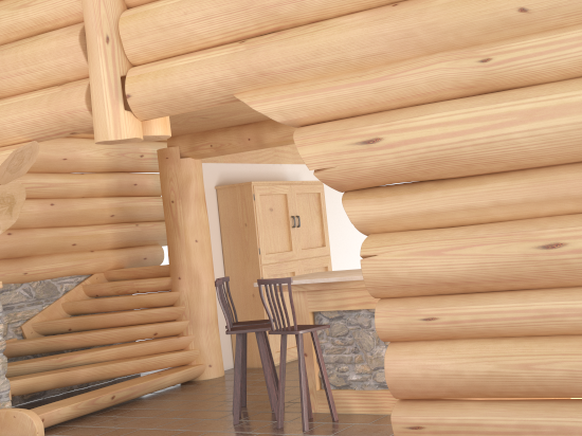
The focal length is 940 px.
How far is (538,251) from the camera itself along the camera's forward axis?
580 cm

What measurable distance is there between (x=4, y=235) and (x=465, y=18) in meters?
6.77

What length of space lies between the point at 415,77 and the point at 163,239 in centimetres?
756

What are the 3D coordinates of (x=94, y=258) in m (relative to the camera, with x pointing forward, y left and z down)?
(12.06, 2.53, 0.53)

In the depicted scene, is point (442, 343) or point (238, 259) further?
point (238, 259)

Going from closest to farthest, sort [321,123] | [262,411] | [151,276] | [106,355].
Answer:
[321,123], [262,411], [106,355], [151,276]

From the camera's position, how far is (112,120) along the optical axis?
25.1ft

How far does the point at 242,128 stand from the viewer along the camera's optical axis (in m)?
11.1

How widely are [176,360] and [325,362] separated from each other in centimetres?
310

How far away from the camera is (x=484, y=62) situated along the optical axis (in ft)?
19.7

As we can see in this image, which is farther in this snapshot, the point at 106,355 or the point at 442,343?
the point at 106,355

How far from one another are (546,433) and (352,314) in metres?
2.95

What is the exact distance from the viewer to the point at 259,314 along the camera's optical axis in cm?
1209

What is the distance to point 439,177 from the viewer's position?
631cm

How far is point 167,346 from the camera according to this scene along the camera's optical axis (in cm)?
1137

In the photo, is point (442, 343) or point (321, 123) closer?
point (442, 343)

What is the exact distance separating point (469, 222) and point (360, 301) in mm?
2391

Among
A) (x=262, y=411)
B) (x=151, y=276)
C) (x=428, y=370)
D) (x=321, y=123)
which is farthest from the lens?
(x=151, y=276)

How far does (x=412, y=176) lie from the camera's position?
635cm

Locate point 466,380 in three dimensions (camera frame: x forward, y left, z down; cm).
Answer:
(611, -114, 106)

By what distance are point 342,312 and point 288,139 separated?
113 inches

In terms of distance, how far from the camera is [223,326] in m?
12.3

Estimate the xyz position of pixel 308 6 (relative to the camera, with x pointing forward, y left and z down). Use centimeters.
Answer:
(673, -12, -151)
